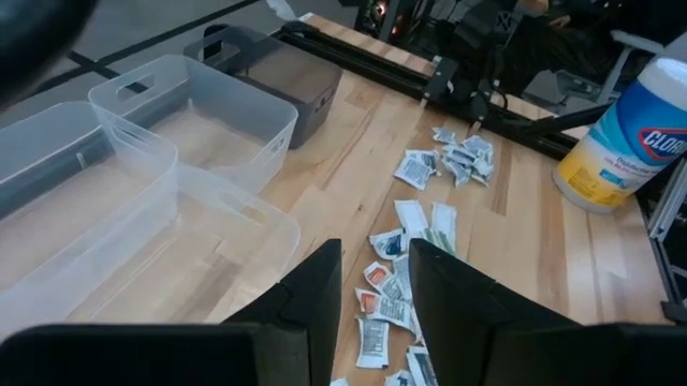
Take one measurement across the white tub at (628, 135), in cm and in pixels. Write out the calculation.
Physical size: about 10.8 cm
Opposite edges: (606, 112), (666, 166)
Size in the image = sqrt((666 - 606)^2 + (166 - 112)^2) = 81 px
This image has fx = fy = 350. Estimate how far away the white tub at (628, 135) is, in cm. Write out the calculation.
Depth = focal length * physical size / size in the image = 350 * 10.8 / 81 = 46.7 cm
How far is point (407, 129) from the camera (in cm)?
59.4
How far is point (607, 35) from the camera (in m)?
1.621
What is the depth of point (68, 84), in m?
1.701
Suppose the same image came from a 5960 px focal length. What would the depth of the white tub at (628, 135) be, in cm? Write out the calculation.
Depth = focal length * physical size / size in the image = 5960 * 10.8 / 81 = 794.7 cm
